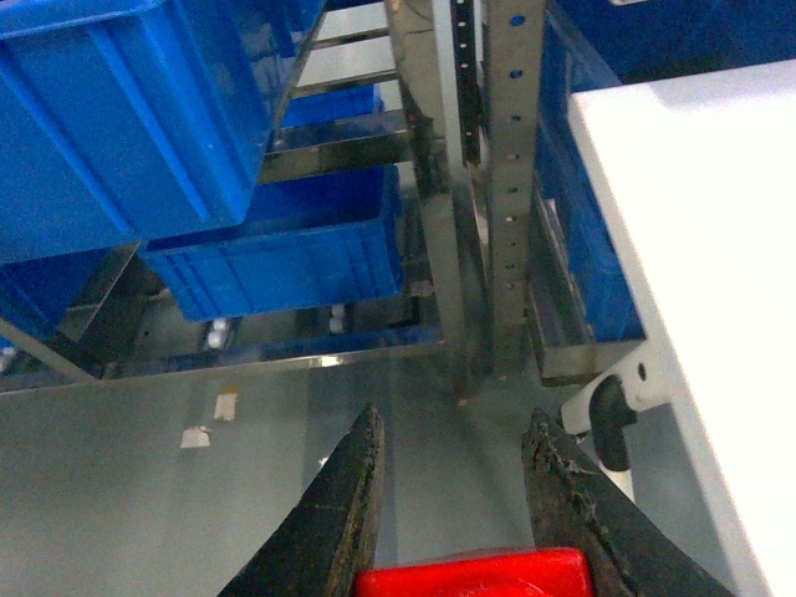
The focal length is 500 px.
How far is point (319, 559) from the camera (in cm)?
6.3
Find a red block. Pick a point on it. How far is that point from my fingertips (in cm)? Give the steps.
Where the fingertips would meet: pixel (450, 420), depth ≈ 10.1 cm
Red block: pixel (473, 577), depth ≈ 6.5 cm
Ahead = object depth - fingertip depth = 6.5 - 10.1 = -3.6 cm
Right of the fingertips ≈ 0.0 cm
Down from the fingertips ≈ 1.2 cm
Distance = √(ahead² + right² + down²) = √((-3.6)² + 0.0² + 1.2²) = 3.8 cm
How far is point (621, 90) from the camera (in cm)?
40.8
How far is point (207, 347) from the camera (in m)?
1.088
